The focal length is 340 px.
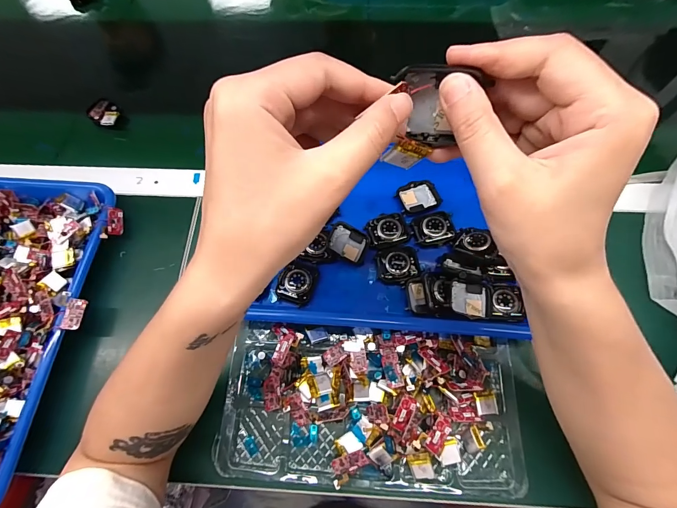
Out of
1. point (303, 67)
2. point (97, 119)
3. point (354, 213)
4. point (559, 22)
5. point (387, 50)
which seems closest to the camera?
point (303, 67)

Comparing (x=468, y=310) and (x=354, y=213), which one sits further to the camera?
(x=354, y=213)

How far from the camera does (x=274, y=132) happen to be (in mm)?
134

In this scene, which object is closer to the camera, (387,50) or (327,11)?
(327,11)

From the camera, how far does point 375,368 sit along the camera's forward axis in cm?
31.9

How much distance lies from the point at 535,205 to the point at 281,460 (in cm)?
28.3

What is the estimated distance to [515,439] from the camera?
11.76 inches

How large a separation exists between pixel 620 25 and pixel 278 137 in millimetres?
790

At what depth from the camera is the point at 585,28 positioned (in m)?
0.638

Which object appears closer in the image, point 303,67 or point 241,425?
point 303,67

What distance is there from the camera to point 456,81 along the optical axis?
0.524ft

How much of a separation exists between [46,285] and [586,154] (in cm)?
44.6

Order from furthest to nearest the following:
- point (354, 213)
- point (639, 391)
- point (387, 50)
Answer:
point (387, 50) > point (354, 213) > point (639, 391)

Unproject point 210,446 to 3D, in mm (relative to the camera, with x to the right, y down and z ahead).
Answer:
(-114, 171, 297)

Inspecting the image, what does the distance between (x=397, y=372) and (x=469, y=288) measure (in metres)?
0.106

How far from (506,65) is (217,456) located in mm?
343

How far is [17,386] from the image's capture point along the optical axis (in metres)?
0.316

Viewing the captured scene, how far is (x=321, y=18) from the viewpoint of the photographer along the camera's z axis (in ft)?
2.694

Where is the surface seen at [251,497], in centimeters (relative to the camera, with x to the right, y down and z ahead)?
(-10.8, 30.2, 41.4)

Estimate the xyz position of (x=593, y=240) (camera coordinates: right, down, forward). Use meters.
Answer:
(0.118, -0.006, 0.163)

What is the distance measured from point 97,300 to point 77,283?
0.027 m

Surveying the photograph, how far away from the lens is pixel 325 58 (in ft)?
0.470

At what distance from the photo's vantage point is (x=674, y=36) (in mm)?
851
